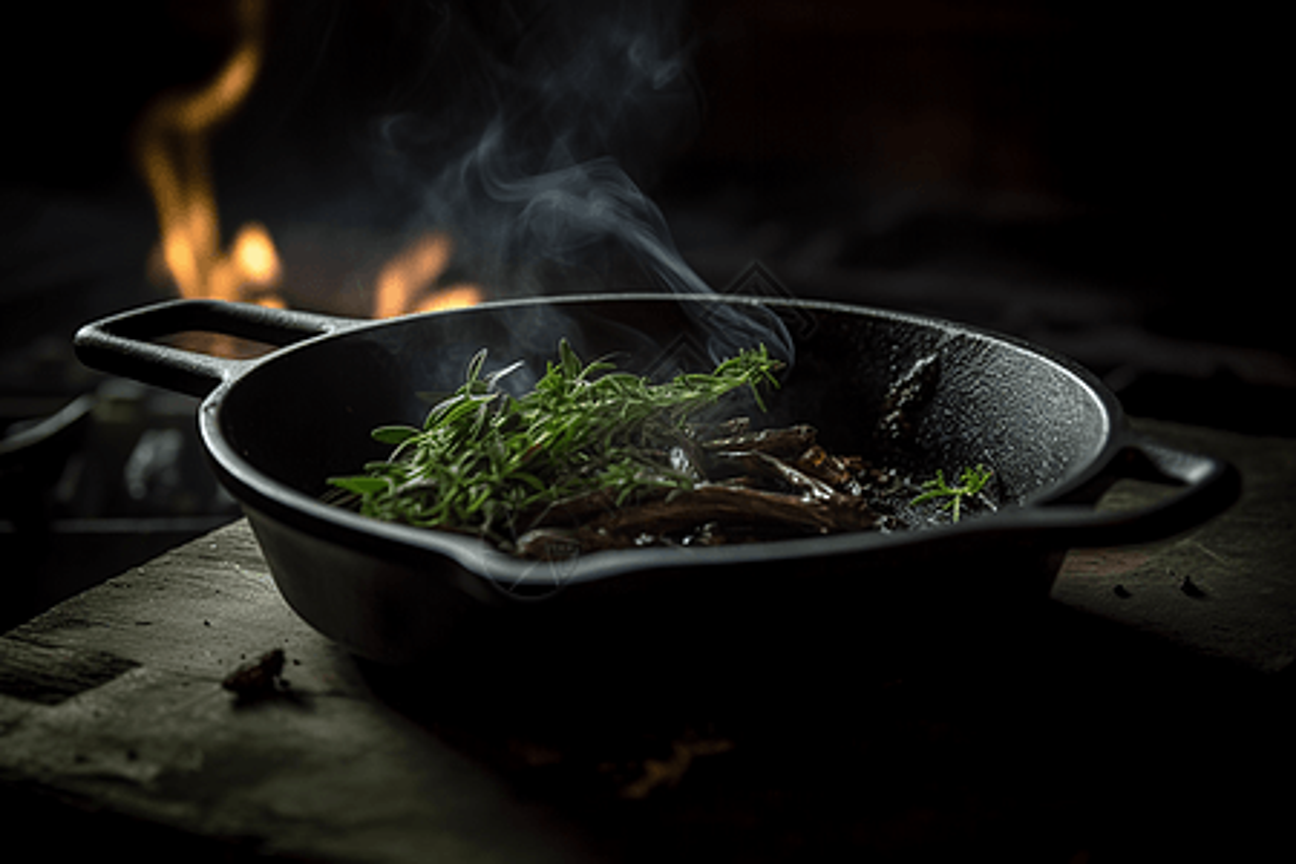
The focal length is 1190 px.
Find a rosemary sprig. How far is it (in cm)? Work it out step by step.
Pixel: (537, 444)
Endpoints: (335, 485), (773, 375)
Span in pixels = sqrt((773 - 335)^2 + (485 - 375)^2) = 452 px
True span: about 14.2 cm
Depth = focal length * true span / span in pixels = 1190 * 14.2 / 452 = 37.4 cm
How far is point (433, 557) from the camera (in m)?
0.27
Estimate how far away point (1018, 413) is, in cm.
41.6
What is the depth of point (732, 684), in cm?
29.5
